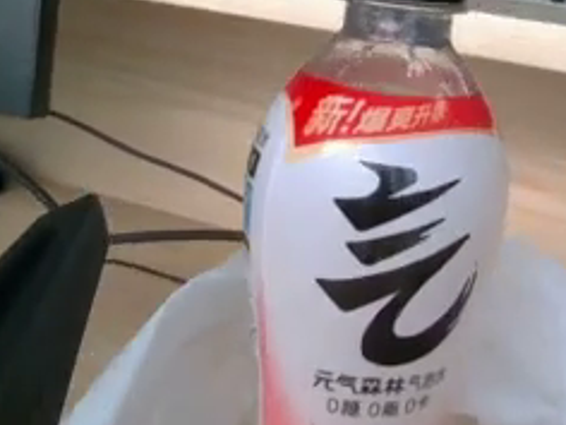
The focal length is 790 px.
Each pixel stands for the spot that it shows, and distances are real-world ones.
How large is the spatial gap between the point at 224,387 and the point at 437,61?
11.6 cm

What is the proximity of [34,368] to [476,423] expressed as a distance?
225 millimetres

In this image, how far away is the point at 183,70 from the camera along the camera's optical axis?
1.657ft

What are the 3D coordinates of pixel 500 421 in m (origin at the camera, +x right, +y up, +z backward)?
(0.081, -0.078, -0.284)

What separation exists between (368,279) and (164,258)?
324 mm

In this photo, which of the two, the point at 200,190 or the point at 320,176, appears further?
the point at 200,190

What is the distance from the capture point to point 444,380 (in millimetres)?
198

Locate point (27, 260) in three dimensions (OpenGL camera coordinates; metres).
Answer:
(-0.032, -0.006, -0.104)

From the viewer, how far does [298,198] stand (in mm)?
178

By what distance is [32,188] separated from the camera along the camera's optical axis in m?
0.567

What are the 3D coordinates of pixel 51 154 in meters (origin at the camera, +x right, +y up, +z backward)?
(-0.160, 0.040, -0.574)

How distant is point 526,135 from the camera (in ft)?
1.393

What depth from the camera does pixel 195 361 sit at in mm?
216

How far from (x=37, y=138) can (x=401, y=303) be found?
449 mm

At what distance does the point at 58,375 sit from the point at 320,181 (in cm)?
8.6

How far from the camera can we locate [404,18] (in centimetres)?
17.8

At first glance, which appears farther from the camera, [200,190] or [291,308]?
[200,190]

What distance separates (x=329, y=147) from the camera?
6.84 inches

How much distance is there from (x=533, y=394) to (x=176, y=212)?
0.996 ft

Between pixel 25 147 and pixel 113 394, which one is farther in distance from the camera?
pixel 25 147

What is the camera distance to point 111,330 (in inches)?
16.32
